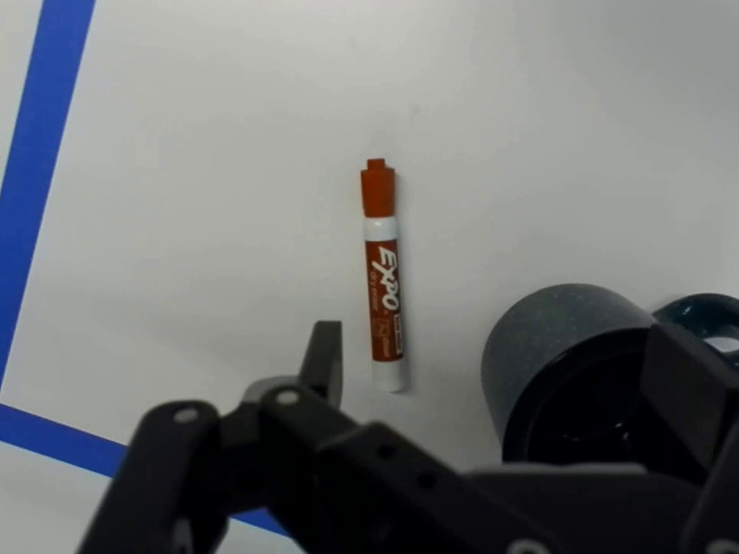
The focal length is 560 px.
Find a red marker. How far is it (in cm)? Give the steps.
Position in the image: (378, 174)
Endpoints: (376, 159), (389, 390)
Apparent size = sqrt((389 - 376)^2 + (390 - 159)^2) = 231 px
Actual size: about 12.4 cm
Distance from the camera = focal length * actual size / apparent size = 560 * 12.4 / 231 = 30.1 cm
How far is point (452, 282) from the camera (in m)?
0.299
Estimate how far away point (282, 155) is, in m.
0.285
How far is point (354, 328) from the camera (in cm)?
30.7
